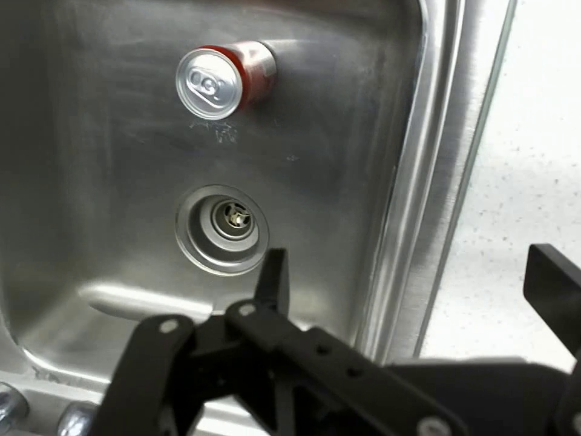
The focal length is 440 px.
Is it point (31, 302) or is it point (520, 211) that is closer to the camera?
point (520, 211)

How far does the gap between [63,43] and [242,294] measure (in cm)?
31.6

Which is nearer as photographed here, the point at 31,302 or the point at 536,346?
the point at 536,346

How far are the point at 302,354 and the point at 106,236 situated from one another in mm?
494

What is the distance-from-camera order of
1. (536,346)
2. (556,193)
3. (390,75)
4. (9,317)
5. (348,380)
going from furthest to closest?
(9,317), (390,75), (536,346), (556,193), (348,380)

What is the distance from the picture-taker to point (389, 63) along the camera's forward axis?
394mm

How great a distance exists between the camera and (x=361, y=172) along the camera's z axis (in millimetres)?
443

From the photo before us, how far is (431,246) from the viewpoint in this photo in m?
0.329

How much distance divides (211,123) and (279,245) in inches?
5.90

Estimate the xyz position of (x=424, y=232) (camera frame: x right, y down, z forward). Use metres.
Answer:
(0.101, 0.011, 0.326)

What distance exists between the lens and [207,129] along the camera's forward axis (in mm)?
467

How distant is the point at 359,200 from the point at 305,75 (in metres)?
0.134

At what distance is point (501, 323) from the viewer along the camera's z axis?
35.0cm

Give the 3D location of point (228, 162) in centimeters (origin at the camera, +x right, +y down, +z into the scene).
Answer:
(-6.5, -5.9, 47.7)

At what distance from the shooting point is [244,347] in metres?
0.112

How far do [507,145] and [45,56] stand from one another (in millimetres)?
418

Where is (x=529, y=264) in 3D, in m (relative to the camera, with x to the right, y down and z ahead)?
(0.086, 0.017, 0.153)

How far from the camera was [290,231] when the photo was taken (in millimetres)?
492

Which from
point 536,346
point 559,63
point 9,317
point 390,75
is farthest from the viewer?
point 9,317

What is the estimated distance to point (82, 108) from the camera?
47.6 centimetres

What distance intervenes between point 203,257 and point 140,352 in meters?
0.429

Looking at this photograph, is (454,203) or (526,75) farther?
(454,203)

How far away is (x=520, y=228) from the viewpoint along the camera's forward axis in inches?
12.50
